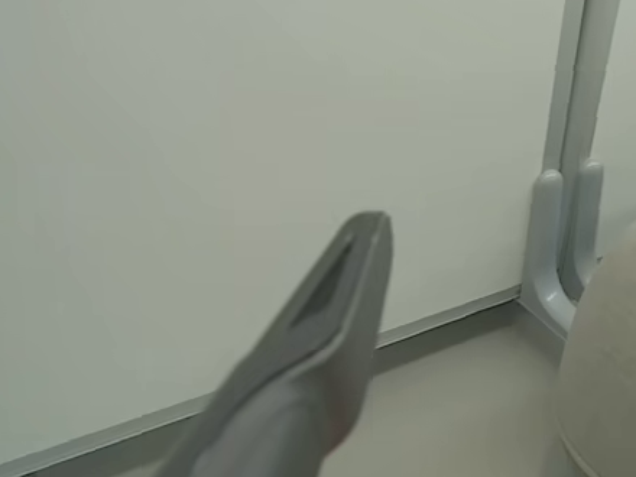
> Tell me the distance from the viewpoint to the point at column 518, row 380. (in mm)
816
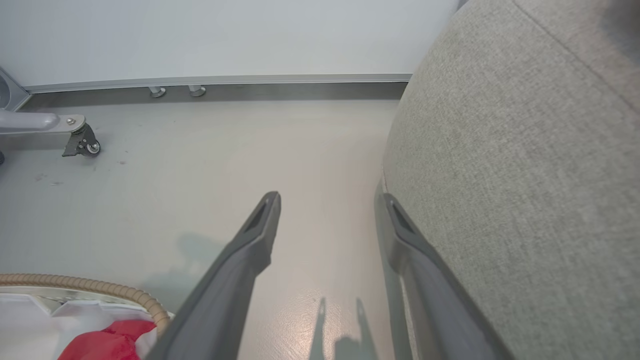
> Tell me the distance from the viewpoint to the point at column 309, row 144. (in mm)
503
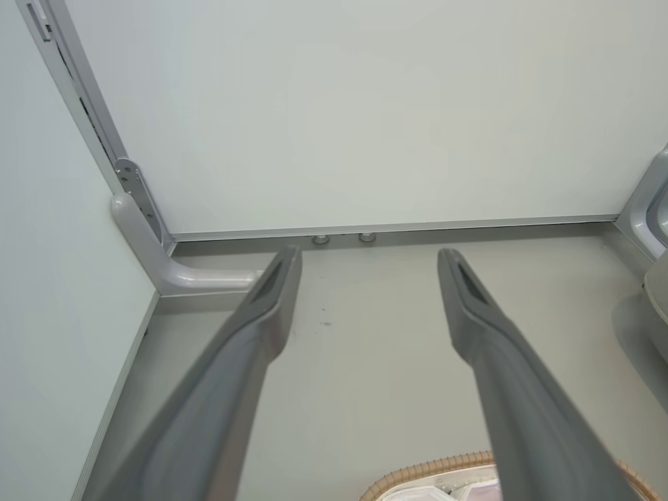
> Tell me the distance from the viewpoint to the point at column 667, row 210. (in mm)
643
